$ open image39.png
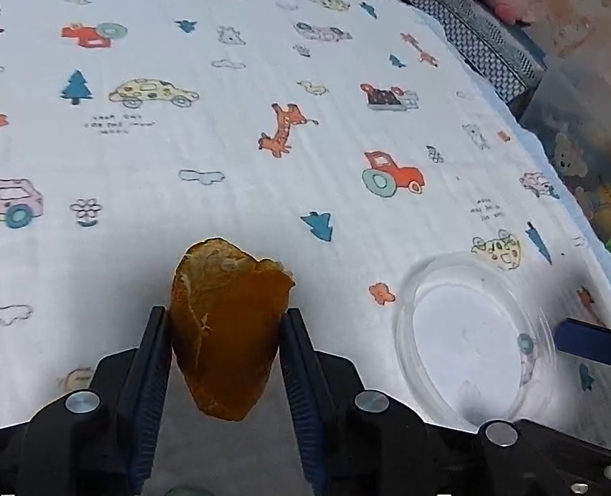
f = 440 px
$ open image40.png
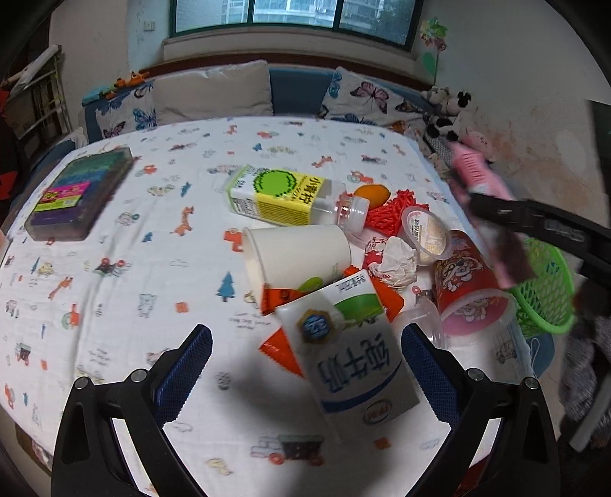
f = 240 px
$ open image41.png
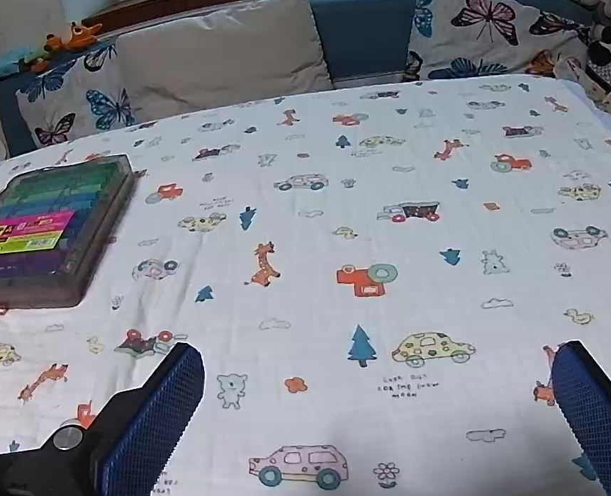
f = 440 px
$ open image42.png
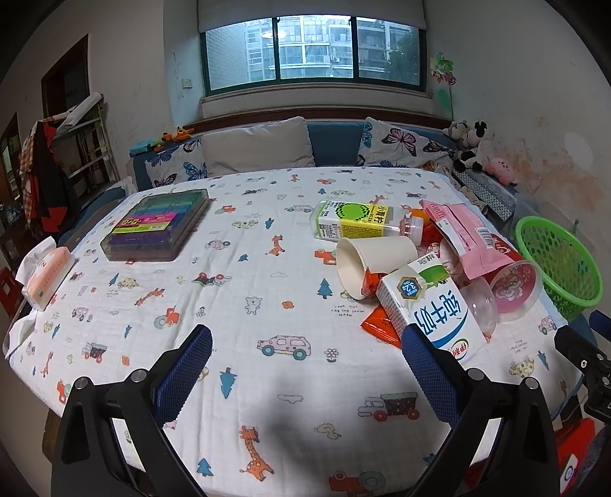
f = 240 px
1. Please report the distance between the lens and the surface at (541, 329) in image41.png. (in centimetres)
25.8
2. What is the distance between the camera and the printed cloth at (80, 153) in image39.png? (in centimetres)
19.1
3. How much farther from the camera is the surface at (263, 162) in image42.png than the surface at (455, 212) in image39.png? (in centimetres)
88.0
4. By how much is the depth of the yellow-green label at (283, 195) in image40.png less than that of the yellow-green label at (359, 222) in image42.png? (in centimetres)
7.6
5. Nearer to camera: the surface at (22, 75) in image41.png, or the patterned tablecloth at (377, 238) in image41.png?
patterned tablecloth at (377, 238) in image41.png
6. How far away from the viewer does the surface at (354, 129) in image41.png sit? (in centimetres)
52.0
